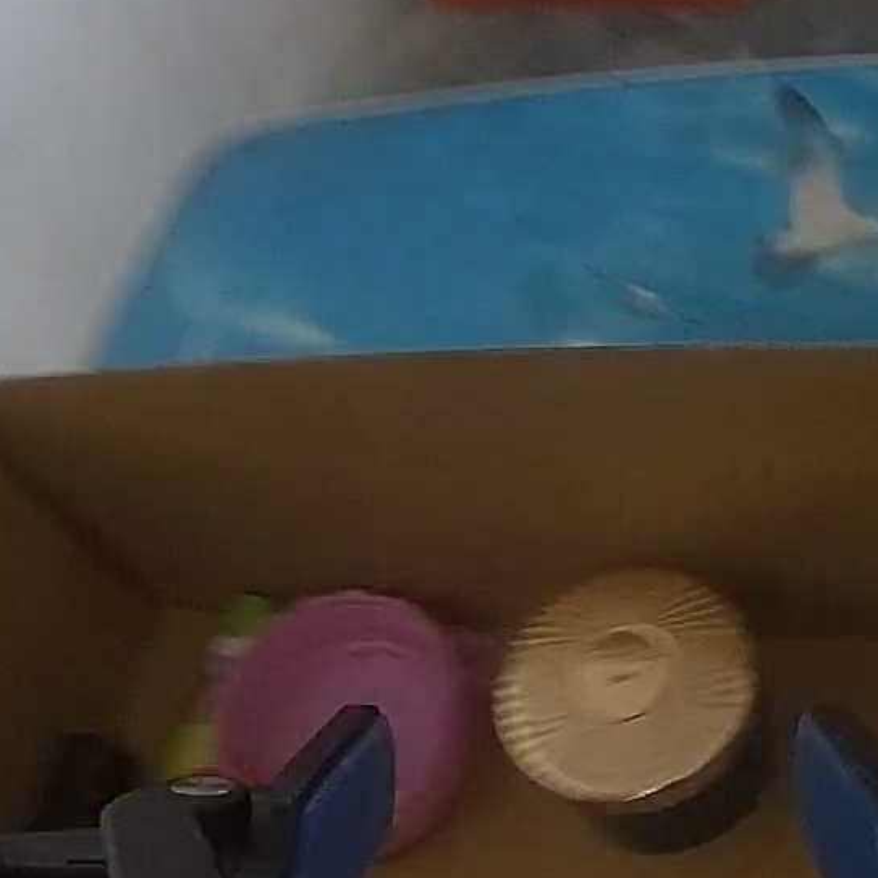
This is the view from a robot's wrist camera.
<question>If this image were split down the middle into two tiles, which tile would lack the gold-lidded jar, left or right?</question>
<answer>Left</answer>
<question>Hooking the gold-lidded jar and towing it leftward across the picture would take it which way, away from the centre or toward the centre?</question>
<answer>Toward the centre</answer>
